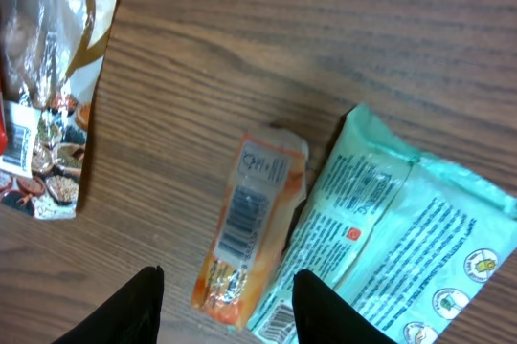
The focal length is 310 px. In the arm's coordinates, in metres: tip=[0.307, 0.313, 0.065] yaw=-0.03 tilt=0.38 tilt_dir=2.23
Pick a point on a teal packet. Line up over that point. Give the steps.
Teal packet: pixel (408, 233)
Going straight down, the gripper lands at: (241, 260)
Error right in the image ≈ 0.062 m
Error up in the image ≈ 0.006 m
Image right, in the arm's axes = (cos(yaw), sin(yaw)) = (cos(-0.03), sin(-0.03)) = (1.000, -0.030)
Image up, in the arm's axes = (-sin(yaw), cos(yaw)) = (0.030, 1.000)
Move = error right * image right + error up * image up = 0.062 * (1.000, -0.030) + 0.006 * (0.030, 1.000) = (0.062, 0.004) m
Goal = tip + move = (0.307, 0.313) + (0.062, 0.004) = (0.369, 0.317) m
Distance to move = sqrt(0.062^2 + 0.004^2) = 0.062 m
Lined up to begin with (within 0.02 m)? 0.062 >= 0.02, so no
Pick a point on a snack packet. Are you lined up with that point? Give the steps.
Snack packet: pixel (265, 187)
Going straight down, the gripper lands at: (241, 260)
Error right in the image ≈ 0.008 m
Error up in the image ≈ 0.027 m
Image right, in the arm's axes = (cos(yaw), sin(yaw)) = (cos(-0.03), sin(-0.03)) = (1.000, -0.030)
Image up, in the arm's axes = (-sin(yaw), cos(yaw)) = (0.030, 1.000)
Move = error right * image right + error up * image up = 0.008 * (1.000, -0.030) + 0.027 * (0.030, 1.000) = (0.009, 0.027) m
Goal = tip + move = (0.307, 0.313) + (0.009, 0.027) = (0.316, 0.340) m
Distance to move = sqrt(0.009^2 + 0.027^2) = 0.028 m
Lined up (within 0.02 m)? 0.028 >= 0.02, so no
